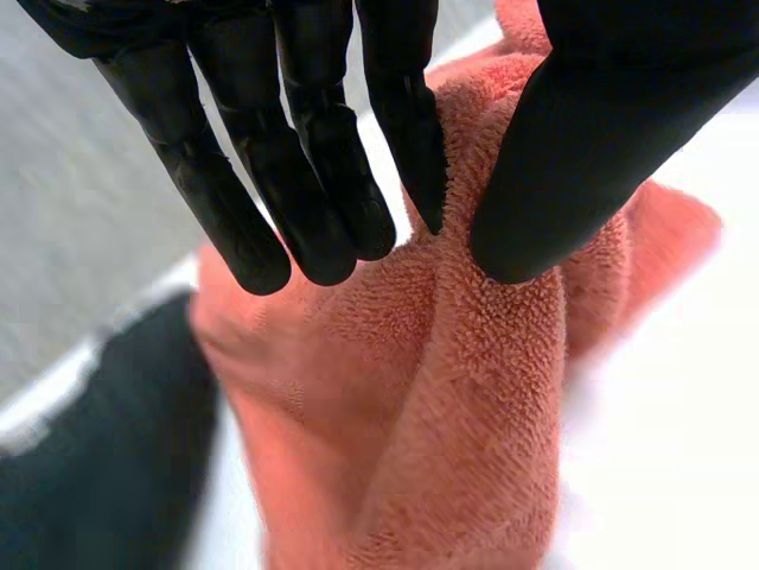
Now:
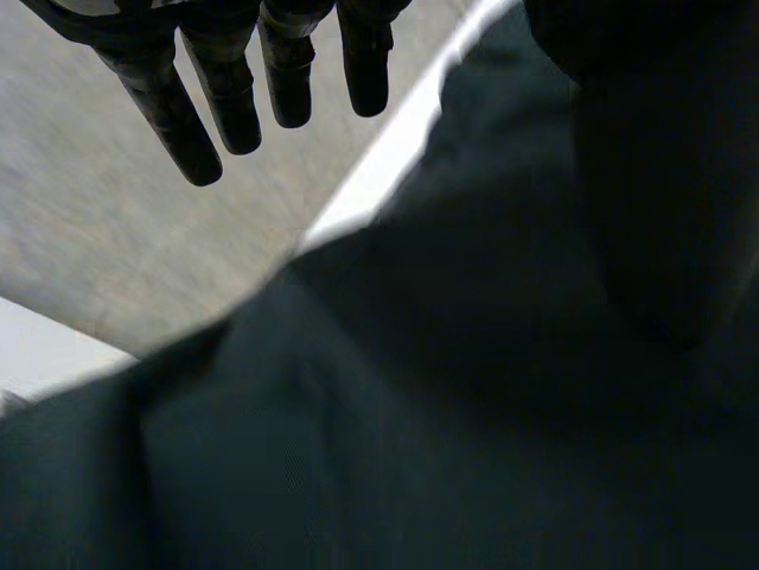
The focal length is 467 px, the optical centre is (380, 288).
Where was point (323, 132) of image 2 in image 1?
[77, 296]
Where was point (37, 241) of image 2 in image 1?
out of view
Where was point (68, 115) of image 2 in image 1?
out of view
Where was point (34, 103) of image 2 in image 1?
out of view
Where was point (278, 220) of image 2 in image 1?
[6, 370]
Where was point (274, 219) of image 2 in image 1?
[2, 368]
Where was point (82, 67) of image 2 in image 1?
out of view
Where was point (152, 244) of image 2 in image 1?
out of view
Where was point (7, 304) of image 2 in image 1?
out of view
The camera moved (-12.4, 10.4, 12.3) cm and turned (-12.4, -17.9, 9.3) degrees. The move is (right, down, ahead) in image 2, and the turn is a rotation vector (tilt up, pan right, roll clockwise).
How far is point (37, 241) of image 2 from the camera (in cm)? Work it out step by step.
In image 1: out of view, so can't triangulate
Depth ≈ 47.9 cm
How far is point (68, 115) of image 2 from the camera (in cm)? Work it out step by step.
In image 1: out of view, so can't triangulate
Depth ≈ 45.3 cm
